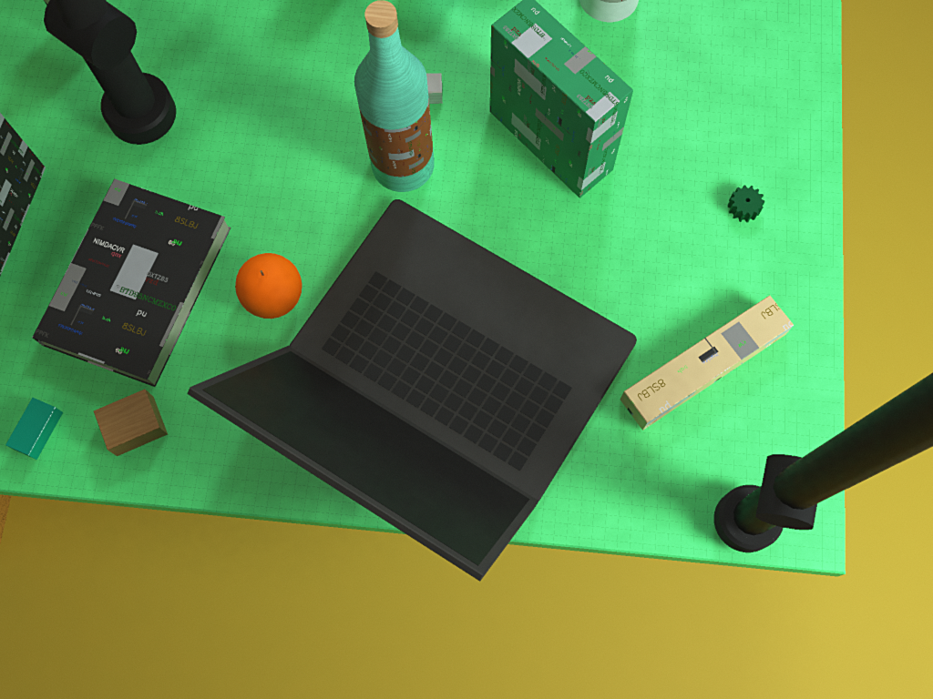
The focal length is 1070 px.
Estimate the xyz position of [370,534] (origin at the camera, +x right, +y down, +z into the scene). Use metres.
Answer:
(-0.182, 0.350, 2.031)

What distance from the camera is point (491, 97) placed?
1282 mm

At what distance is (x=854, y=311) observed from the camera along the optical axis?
215.4 cm

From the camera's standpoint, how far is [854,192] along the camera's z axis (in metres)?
2.234

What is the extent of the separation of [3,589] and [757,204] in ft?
5.090

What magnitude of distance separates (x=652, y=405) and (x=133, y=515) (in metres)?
1.243

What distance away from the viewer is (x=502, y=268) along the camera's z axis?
124.2 cm

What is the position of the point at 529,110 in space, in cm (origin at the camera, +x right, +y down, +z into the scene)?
(7.2, -27.1, 121.9)

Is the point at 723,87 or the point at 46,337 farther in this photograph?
the point at 723,87

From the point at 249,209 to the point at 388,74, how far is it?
29.6 cm

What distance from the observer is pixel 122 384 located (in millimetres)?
1218

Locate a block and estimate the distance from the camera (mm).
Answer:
(34,428), 1179 mm

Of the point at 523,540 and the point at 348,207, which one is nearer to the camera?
the point at 523,540

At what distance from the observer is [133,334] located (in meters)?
1.203

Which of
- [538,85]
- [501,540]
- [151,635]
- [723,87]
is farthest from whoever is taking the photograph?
[151,635]

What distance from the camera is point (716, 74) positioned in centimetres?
133.0

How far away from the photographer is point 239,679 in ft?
6.414

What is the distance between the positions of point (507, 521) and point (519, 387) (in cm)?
17.6

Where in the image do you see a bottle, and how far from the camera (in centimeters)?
[394,105], 110.3 centimeters
